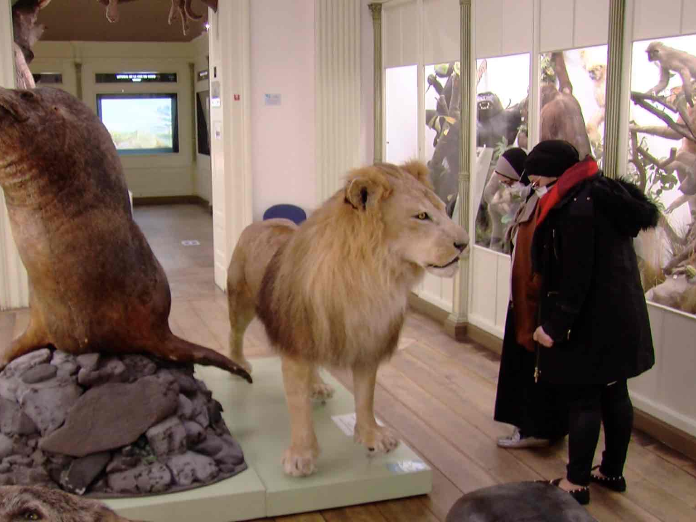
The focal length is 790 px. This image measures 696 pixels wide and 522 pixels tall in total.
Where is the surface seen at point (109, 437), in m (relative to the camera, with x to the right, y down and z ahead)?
(-0.89, 0.66, 2.98)

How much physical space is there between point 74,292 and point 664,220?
8.69ft

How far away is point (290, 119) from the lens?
6817 millimetres

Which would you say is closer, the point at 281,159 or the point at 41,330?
the point at 41,330

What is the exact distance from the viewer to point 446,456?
143 inches

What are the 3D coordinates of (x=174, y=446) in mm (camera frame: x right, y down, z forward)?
(-669, 713, 3069)

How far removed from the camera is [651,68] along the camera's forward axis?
3722mm

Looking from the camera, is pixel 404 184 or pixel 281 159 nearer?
pixel 404 184

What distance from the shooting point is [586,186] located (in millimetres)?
2990

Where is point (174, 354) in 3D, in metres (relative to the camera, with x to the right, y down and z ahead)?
(-0.71, 0.38, 3.27)

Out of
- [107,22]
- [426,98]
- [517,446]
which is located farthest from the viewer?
[107,22]

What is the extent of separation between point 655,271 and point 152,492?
2.50 metres

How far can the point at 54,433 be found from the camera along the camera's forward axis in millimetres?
2963

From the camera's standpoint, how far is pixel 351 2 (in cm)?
662

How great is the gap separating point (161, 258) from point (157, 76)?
6324mm

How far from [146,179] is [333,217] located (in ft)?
39.4

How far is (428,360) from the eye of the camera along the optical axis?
5102 mm

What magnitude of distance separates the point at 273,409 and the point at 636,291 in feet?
5.68

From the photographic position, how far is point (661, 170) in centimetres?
372

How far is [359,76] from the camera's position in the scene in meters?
6.77

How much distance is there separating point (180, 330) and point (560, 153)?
3.50 metres

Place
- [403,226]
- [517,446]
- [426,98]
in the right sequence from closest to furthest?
[403,226] → [517,446] → [426,98]

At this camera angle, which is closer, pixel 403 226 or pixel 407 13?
pixel 403 226
